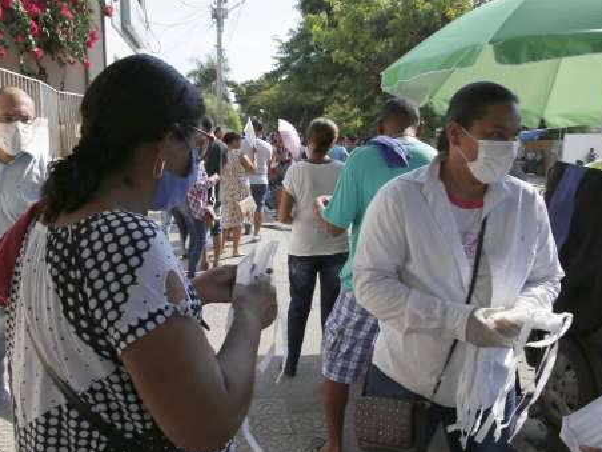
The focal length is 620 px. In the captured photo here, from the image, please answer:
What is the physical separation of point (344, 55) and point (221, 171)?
31.7 feet

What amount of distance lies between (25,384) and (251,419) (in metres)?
2.80

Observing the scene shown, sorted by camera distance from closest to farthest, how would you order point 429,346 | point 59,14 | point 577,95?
1. point 429,346
2. point 577,95
3. point 59,14

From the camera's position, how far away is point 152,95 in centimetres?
121

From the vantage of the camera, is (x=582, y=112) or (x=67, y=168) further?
(x=582, y=112)

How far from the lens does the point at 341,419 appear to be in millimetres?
3321

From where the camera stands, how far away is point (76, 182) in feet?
3.92

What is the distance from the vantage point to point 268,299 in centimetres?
147

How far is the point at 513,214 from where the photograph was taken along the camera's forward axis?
221 centimetres

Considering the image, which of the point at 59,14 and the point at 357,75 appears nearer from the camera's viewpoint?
the point at 59,14

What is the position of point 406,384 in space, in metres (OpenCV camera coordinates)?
(0.37, 0.56, 2.20)

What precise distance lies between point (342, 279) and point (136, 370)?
2.18 m

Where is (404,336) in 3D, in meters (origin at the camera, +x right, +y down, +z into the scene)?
(0.36, 0.39, 2.18)

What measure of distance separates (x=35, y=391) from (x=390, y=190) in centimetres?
139

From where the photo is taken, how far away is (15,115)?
2.94 meters

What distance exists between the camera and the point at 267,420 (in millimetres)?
3905

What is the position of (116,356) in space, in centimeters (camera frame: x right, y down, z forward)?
(-35, 25, 115)

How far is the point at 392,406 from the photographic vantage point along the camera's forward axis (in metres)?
2.12

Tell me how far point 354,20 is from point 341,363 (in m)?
15.2

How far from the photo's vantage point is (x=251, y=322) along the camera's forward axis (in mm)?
1369

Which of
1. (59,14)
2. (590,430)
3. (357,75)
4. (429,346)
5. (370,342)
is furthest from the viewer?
(357,75)

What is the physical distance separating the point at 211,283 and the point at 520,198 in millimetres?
1255
